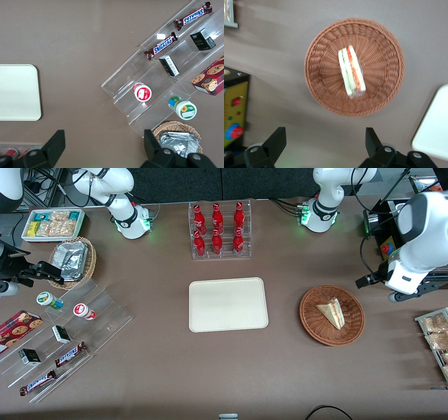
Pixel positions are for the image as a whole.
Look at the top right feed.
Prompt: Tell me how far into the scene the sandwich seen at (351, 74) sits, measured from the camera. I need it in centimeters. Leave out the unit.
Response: 36

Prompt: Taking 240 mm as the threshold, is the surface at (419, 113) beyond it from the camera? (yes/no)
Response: yes

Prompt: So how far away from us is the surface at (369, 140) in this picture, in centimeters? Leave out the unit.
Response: 13

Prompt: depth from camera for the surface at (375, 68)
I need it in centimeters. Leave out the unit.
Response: 43

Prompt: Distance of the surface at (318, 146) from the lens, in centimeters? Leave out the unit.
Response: 55

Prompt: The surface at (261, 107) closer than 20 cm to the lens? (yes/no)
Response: no

